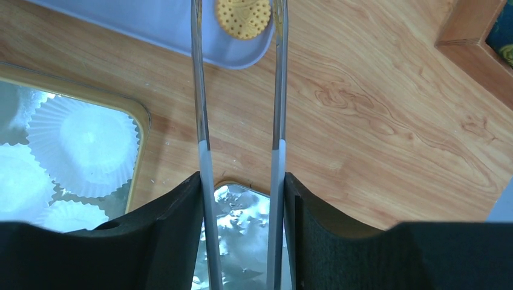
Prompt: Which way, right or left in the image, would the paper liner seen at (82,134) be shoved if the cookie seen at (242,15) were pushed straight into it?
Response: Left.

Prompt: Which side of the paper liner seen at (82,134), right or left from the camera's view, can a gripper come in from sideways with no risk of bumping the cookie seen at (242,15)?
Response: Left.

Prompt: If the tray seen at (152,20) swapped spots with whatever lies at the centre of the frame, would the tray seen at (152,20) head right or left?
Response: Right.

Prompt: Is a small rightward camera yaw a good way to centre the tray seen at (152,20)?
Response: No.

